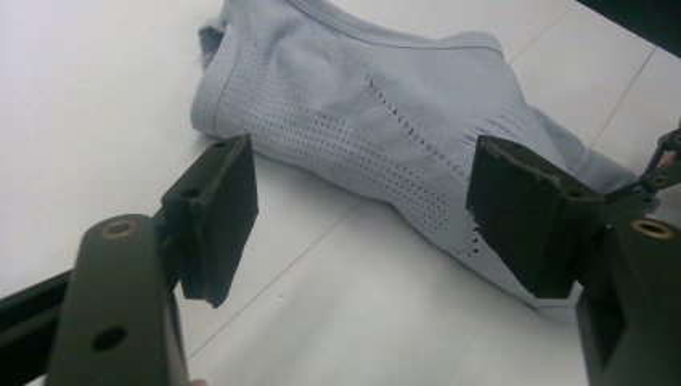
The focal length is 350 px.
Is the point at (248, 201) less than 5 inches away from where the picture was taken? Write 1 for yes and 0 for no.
1

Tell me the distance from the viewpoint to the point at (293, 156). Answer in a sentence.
The point at (293, 156) lies at roughly 7.4 inches from the camera.

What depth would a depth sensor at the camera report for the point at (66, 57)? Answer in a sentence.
Relative to the camera, the point at (66, 57) sits at a depth of 8.5 inches.

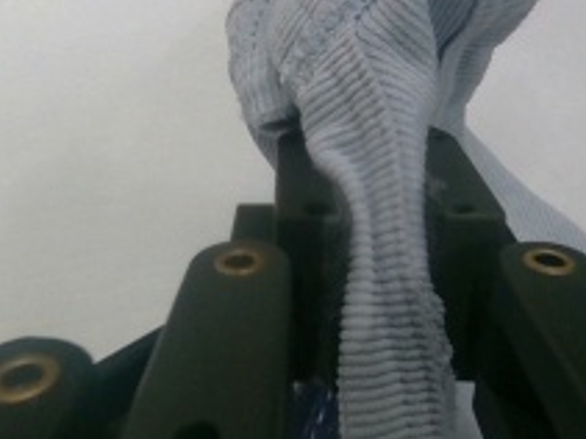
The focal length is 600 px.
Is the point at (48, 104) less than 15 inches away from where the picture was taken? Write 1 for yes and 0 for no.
1

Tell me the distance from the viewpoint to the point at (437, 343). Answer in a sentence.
The point at (437, 343) lies at roughly 3.5 inches from the camera.

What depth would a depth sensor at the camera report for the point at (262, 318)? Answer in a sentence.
Relative to the camera, the point at (262, 318) sits at a depth of 2.7 inches.

